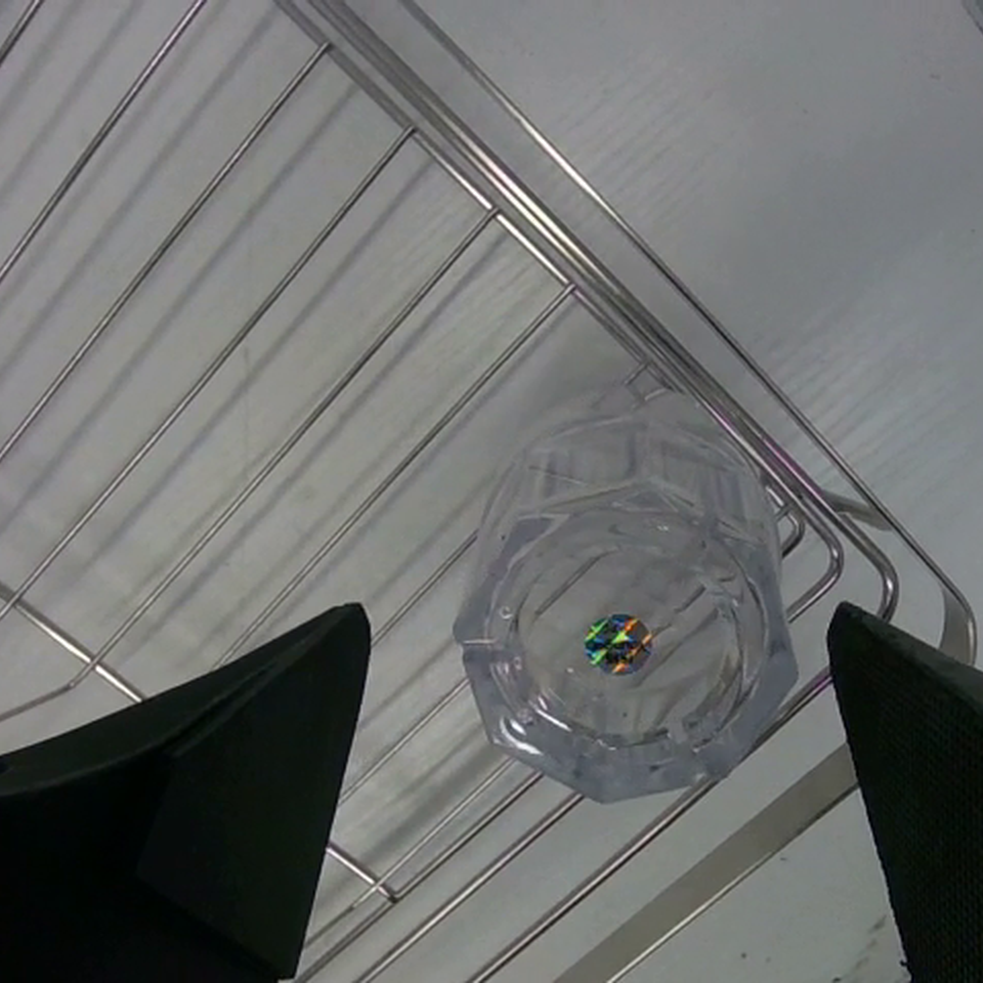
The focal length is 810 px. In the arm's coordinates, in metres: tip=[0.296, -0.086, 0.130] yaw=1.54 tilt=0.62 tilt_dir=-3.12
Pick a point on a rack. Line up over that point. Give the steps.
Rack: at (166, 480)
Spot straight below the gripper: (593, 590)
Error right in the image ≈ -0.147 m
Error up in the image ≈ -0.004 m
Image right, in the arm's axes = (cos(yaw), sin(yaw)) = (cos(1.54), sin(1.54)) = (0.031, 1.000)
Image up, in the arm's axes = (-sin(yaw), cos(yaw)) = (-1.000, 0.031)
Move = error right × image right + error up × image up = -0.147 × (0.031, 1.000) + (-0.004) × (-1.000, 0.031) = (-0.001, -0.147) m
New position = tip + move = (0.296, -0.086) + (-0.001, -0.147) = (0.295, -0.233) m
Length of the move = √((-0.001)² + (-0.147)²) = 0.147 m
Lined up to begin with (within 0.02 m)? 0.147 ≥ 0.02, so no
